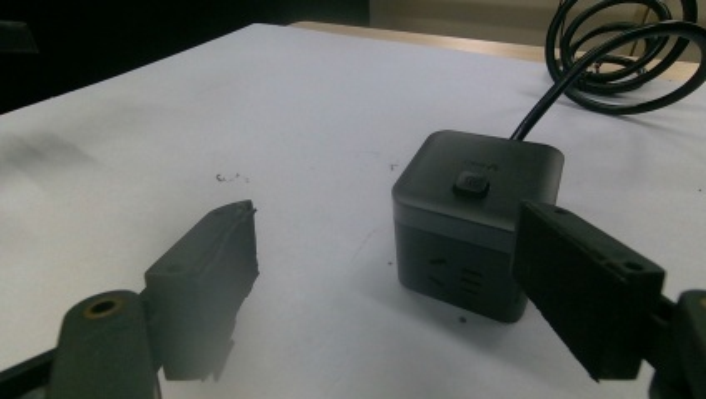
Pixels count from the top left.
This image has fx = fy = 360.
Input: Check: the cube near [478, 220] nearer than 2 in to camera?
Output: nope
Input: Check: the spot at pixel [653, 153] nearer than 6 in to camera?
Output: nope
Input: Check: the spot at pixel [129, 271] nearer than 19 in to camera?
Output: yep
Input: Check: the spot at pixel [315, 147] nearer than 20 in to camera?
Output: yep
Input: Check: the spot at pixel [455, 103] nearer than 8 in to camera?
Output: nope
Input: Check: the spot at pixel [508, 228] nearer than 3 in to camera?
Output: nope
